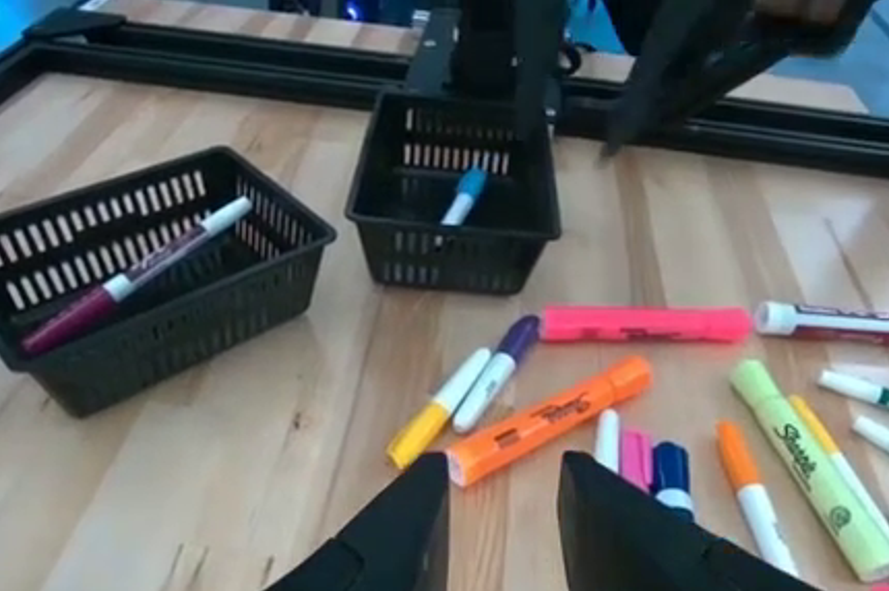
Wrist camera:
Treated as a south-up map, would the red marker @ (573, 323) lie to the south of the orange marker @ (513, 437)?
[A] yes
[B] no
[A] yes
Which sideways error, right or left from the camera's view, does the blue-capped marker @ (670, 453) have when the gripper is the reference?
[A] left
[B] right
[B] right
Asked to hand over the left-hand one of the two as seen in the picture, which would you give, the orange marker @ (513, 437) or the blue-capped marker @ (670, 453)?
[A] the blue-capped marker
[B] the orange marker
[B] the orange marker
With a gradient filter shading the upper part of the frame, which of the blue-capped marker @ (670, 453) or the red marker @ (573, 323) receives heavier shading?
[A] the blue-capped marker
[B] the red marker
[B] the red marker
